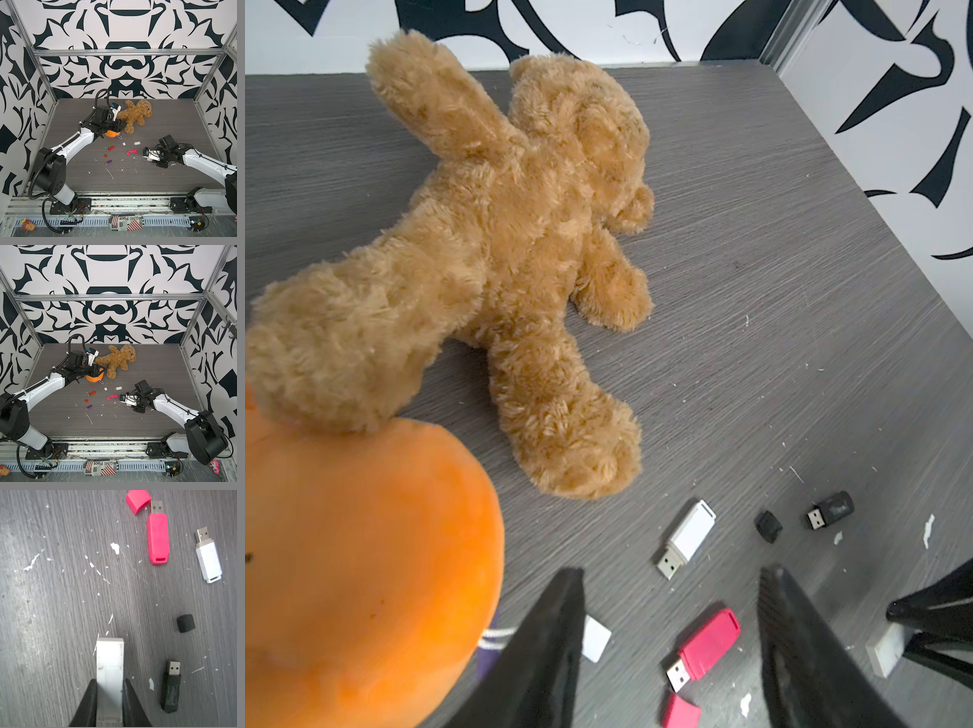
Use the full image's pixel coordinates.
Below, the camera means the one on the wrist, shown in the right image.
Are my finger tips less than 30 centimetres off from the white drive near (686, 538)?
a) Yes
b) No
a

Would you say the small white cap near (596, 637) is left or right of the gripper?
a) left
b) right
a

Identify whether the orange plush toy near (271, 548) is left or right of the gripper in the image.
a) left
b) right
a

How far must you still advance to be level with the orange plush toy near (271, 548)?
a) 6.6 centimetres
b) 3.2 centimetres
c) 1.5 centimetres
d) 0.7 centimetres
b

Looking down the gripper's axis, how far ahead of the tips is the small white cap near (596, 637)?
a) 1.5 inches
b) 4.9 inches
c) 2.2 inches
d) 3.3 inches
d

